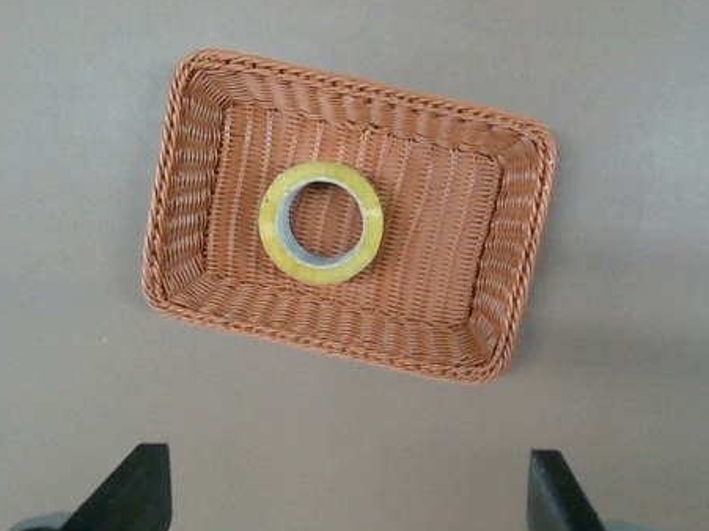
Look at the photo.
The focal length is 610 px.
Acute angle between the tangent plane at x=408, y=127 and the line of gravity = 26°
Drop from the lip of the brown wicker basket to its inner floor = 2 inches
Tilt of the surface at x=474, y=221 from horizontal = 1°
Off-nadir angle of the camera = 10°
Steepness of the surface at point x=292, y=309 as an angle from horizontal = 67°
